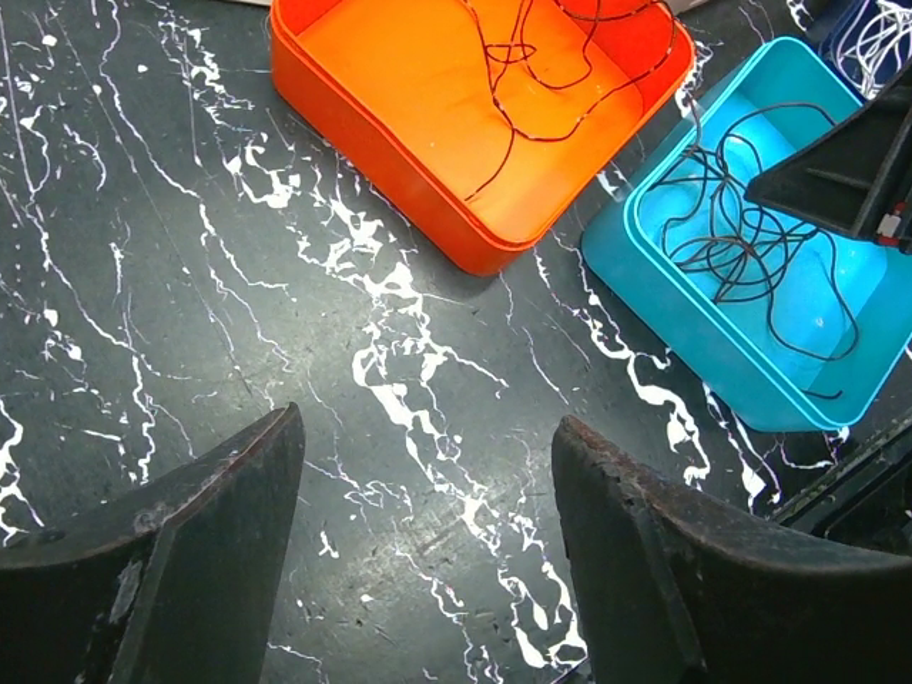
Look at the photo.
### How big is the gap between the gripper tips and the blue tray at (764, 376) in centimeters? Return JSON.
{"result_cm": 27.4}

### How far away along the pointing direction is the orange tray at (378, 60) from the gripper fingertips in centimeters? Return JSON.
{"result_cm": 28.9}

### Is the orange tray at (378, 60) on the gripper's line, within 3 cm? Return JSON.
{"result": false}

